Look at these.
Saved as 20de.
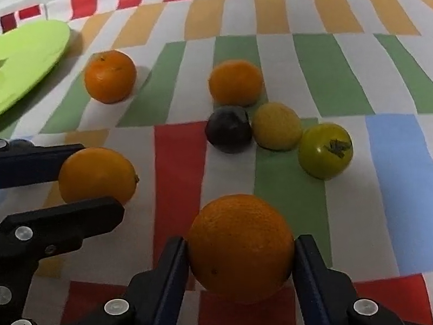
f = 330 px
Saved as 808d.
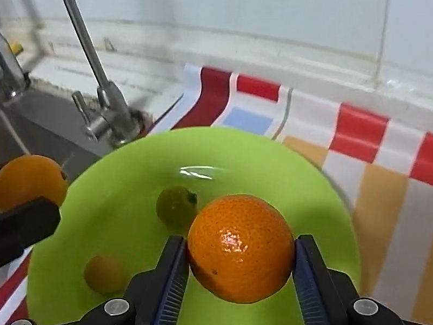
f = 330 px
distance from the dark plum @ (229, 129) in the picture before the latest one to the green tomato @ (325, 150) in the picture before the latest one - 5.4 cm.
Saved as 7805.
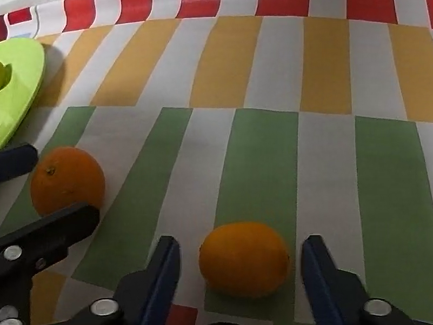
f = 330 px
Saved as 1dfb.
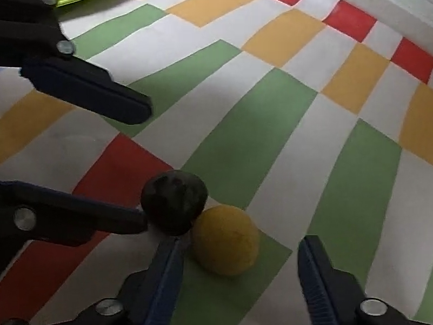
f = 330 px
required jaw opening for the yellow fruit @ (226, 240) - 2.8 cm.
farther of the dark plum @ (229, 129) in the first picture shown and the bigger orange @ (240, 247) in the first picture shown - The dark plum.
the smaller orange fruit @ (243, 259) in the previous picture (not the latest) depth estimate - 11.7 cm.
